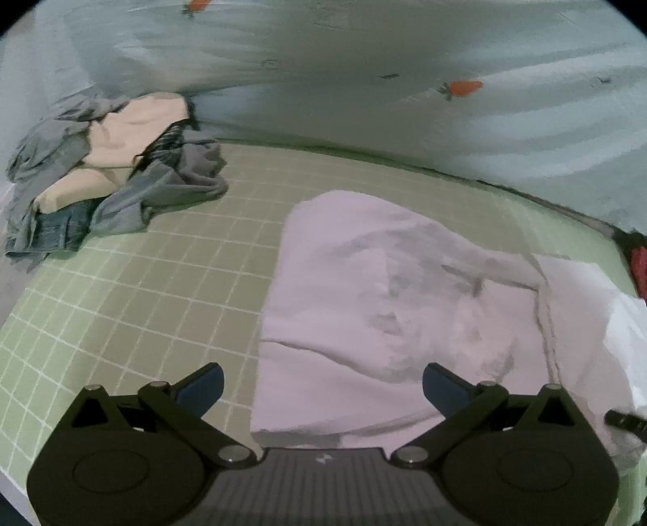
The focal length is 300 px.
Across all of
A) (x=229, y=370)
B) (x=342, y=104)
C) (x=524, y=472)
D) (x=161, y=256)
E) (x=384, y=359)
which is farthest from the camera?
(x=342, y=104)

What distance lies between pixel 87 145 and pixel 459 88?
569mm

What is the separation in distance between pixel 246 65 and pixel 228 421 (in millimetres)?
524

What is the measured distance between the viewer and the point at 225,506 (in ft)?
0.140

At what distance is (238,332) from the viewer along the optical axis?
0.920 ft

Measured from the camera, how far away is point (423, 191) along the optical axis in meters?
0.468

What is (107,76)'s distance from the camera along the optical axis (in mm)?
373

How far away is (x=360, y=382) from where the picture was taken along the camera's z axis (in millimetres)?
206

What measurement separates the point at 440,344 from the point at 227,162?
452mm

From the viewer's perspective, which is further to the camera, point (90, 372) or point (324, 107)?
point (324, 107)

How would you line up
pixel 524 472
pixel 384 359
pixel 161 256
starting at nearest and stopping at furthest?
pixel 524 472 → pixel 384 359 → pixel 161 256

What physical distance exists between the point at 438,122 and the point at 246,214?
35.1 cm

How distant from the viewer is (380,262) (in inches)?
9.86

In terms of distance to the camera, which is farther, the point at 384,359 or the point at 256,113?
the point at 256,113

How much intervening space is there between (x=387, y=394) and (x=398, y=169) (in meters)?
0.433

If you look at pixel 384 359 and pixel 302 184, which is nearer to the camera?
pixel 384 359

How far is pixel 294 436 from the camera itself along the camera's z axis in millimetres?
196

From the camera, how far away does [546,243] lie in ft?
1.392

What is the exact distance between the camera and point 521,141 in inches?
15.71

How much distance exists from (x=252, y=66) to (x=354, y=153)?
253 millimetres

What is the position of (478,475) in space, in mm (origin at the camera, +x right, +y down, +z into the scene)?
(32, 37, 48)

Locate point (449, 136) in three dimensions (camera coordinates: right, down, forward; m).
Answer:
(0.223, -0.272, 0.441)

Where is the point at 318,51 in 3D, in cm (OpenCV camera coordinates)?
(-0.5, -37.9, 36.4)
